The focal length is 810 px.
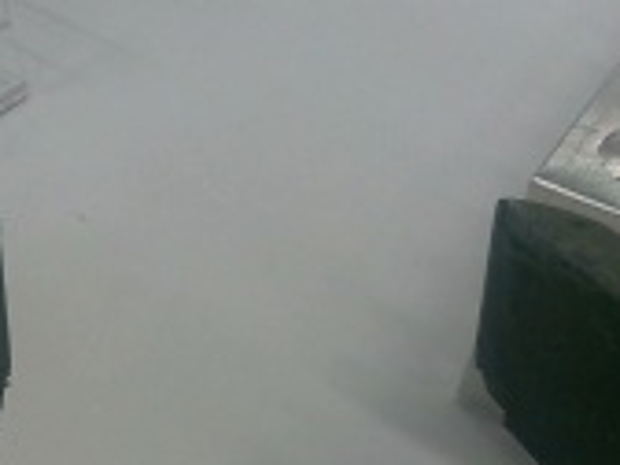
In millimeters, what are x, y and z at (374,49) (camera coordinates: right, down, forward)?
(23, -70, 317)

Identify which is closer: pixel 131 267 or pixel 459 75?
pixel 131 267

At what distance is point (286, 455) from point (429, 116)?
0.142 meters

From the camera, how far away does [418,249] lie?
9.61 inches

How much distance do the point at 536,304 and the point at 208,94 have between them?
0.218 m

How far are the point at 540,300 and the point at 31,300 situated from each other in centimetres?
16.8

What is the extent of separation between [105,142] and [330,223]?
8.6 cm

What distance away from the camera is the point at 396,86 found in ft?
0.988

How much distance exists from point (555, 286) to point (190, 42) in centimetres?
25.4

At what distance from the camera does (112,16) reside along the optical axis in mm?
332

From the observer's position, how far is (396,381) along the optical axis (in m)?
0.211

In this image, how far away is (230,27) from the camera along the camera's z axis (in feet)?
1.074

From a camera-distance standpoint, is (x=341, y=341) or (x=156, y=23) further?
(x=156, y=23)

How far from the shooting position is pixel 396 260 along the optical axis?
0.789 ft

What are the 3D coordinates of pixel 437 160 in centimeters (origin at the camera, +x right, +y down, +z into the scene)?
(4.0, -2.3, 27.3)

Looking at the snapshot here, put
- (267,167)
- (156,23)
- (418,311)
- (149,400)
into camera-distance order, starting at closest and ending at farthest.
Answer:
(149,400) → (418,311) → (267,167) → (156,23)

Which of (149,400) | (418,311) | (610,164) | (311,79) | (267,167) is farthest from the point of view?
(311,79)

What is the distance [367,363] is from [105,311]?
7.4 centimetres

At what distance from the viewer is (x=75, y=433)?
7.65 inches

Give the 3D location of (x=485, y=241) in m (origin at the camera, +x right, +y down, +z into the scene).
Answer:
(0.050, 0.003, 0.247)

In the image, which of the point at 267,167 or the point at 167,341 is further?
the point at 267,167

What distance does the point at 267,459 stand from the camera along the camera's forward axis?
192mm

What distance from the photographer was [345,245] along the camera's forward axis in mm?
245
